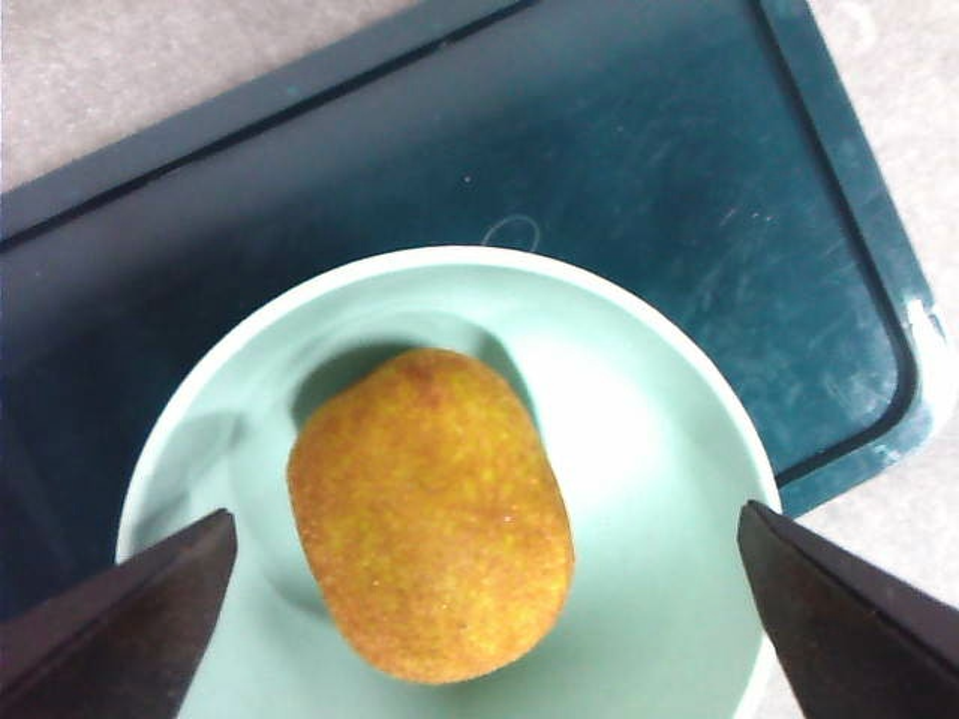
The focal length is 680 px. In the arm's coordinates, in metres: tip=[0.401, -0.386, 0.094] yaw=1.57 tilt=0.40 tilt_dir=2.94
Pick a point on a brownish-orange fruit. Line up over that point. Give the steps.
Brownish-orange fruit: at (430, 513)
Spot straight below the gripper: (489, 507)
Gap right in the image: about -0.012 m
Gap up in the image: about 0.000 m
Image right, in the arm's axes = (cos(yaw), sin(yaw)) = (cos(1.57), sin(1.57)) = (0.001, 1.000)
Image up, in the arm's axes = (-sin(yaw), cos(yaw)) = (-1.000, 0.001)
Move = gap right * image right + gap up * image up = -0.012 * (0.001, 1.000) + 0.000 * (-1.000, 0.001) = (0.000, -0.012) m
New position = tip + move = (0.401, -0.386) + (0.000, -0.012) = (0.401, -0.398) m
Distance to move = sqrt(0.000^2 + (-0.012)^2) = 0.012 m
Lined up before the move (within 0.02 m)? 0.012 < 0.02, so yes
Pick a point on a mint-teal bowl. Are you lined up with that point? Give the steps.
Mint-teal bowl: at (645, 435)
Spot straight below the gripper: (489, 507)
Gap right in the image: about 0.040 m
Gap up in the image: about 0.013 m
Image right, in the arm's axes = (cos(yaw), sin(yaw)) = (cos(1.57), sin(1.57)) = (0.001, 1.000)
Image up, in the arm's axes = (-sin(yaw), cos(yaw)) = (-1.000, 0.001)
Move = gap right * image right + gap up * image up = 0.040 * (0.001, 1.000) + 0.013 * (-1.000, 0.001) = (-0.013, 0.040) m
New position = tip + move = (0.401, -0.386) + (-0.013, 0.040) = (0.388, -0.346) m
Distance to move = sqrt((-0.013)^2 + 0.040^2) = 0.042 m
Lined up (within 0.02 m)? 0.042 >= 0.02, so no
